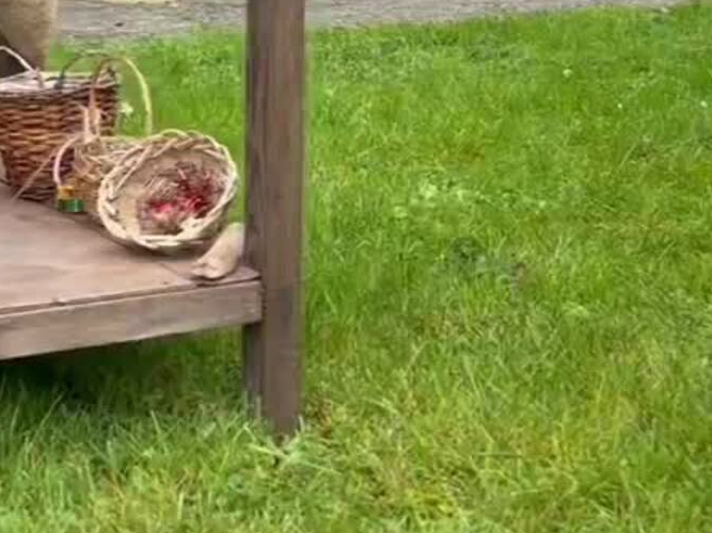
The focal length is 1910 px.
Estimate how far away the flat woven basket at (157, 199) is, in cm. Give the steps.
Opposite edges: (95, 193), (237, 193)
Physical size ≈ 24.5 cm
Size in pixels = 237 − 95 = 142 px
Depth = focal length × physical size ÷ size in pixels = 1910 × 24.5 ÷ 142 = 329.5 cm
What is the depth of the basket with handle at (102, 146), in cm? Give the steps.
Opposite edges: (146, 80), (58, 206)
Physical size ≈ 28.1 cm
Size in pixels = √((146 − 58)² + (206 − 80)²) = 154 px
Depth = focal length × physical size ÷ size in pixels = 1910 × 28.1 ÷ 154 = 348.5 cm
